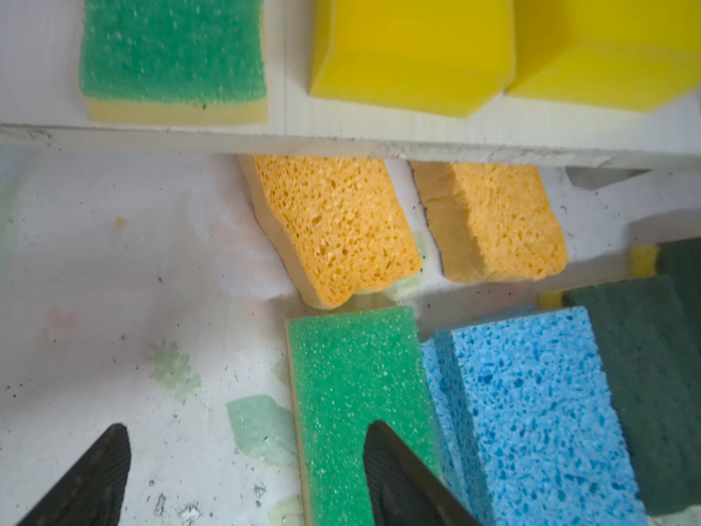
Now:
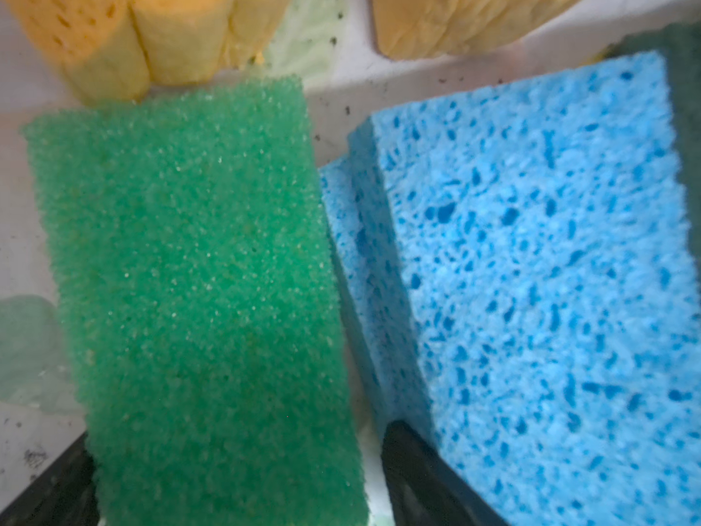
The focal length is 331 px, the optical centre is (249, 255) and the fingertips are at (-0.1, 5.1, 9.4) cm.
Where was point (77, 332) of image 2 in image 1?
[308, 424]
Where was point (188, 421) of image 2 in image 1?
[357, 478]
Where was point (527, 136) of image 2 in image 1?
[524, 344]
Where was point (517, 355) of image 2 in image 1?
[528, 454]
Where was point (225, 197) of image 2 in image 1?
[378, 362]
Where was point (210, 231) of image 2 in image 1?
[371, 378]
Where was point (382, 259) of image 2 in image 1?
[455, 397]
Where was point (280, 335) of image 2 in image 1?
[404, 434]
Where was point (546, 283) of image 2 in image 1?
[539, 417]
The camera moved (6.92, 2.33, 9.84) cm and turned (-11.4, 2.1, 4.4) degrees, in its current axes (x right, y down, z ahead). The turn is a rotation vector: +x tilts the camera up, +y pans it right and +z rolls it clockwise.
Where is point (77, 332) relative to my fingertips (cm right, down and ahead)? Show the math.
Same point in image 1: (308, 424)
Lens distortion: small
Without the rotation = (308, 424) rotated by (11.4, -2.1, -4.4) degrees = (301, 343)
Shift in x = 301 - 77 = 224 px
Pixels from centre = 301 - 249 = 52 px
Depth = (focal length * move right - pixels from centre * move ahead) / shift = (331 * 6.92 - 52 * 9.84) / 224 = (2290.52 - 511.68) / 224 = 1778.84 / 224 = 7.9 cm
Right of the camera ≈ -4.1 cm
Down from the camera ≈ 1.7 cm
From the fingertips = (right, down, depth) - fingertips = (-4.1, 1.7, 7.9) - (-0.1, 5.1, 9.4) = (-4.0, -3.4, -1.5) cm
Would closing now pinch that exact spot? no
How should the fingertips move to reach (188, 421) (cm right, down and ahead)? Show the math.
Same point in image 1: (357, 478)
Lens distortion: small
Without the rotation = (357, 478) rotated by (11.4, -2.1, -4.4) degrees = (346, 384)
Shift in x = 346 - 188 = 158 px
Pixels from centre = 346 - 249 = 97 px
Depth = (focal length * move right - pixels from centre * move ahead) / shift = (331 * 6.92 - 97 * 9.84) / 158 = (2290.52 - 954.48) / 158 = 1336.04 / 158 = 8.5 cm
Right of the camera ≈ -1.6 cm
Down from the camera ≈ 4.0 cm
From the fingertips = (right, down, depth) - fingertips = (-1.6, 4.0, 8.5) - (-0.1, 5.1, 9.4) = (-1.5, -1.1, -0.9) cm
Would closing now pinch that exact spot? maybe
